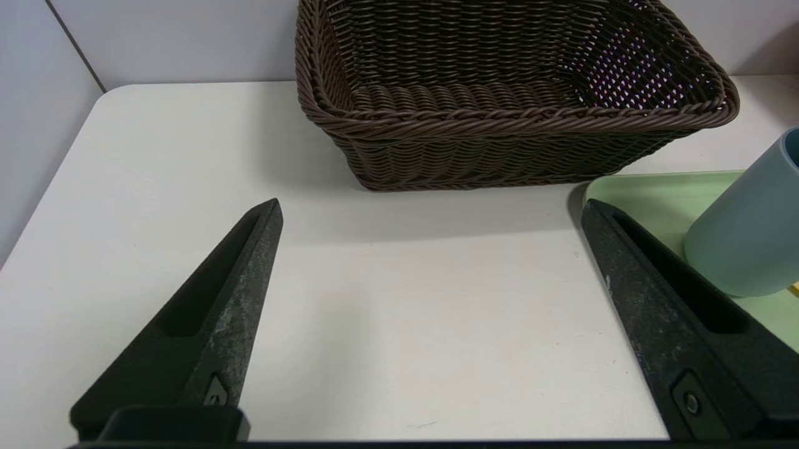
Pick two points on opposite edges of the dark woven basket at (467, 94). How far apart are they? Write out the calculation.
Actual span ≈ 28.7 cm
Edges: (299, 95), (737, 95)
Apparent span = 737 - 299 = 438 px
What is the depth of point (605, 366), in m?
0.253
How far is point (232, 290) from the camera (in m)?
0.081
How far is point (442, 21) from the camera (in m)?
0.361
